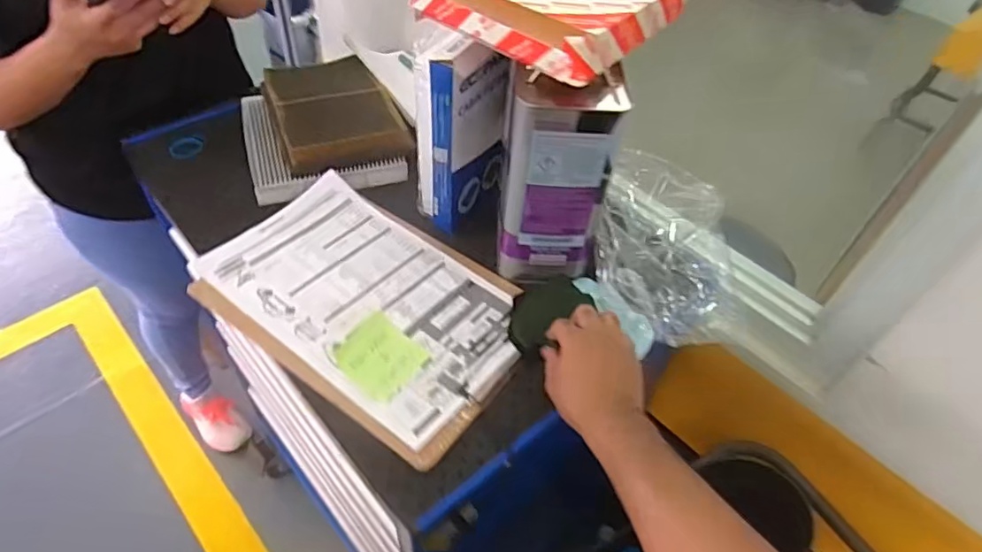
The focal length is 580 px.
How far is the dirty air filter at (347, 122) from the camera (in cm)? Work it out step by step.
Edges: (273, 127), (396, 105)
Actual span: about 17.5 cm
Span in the image = sqrt((396 - 273)^2 + (127 - 105)^2) = 125 px
Depth = focal length * actual span / span in the image = 580 * 17.5 / 125 = 81.2 cm
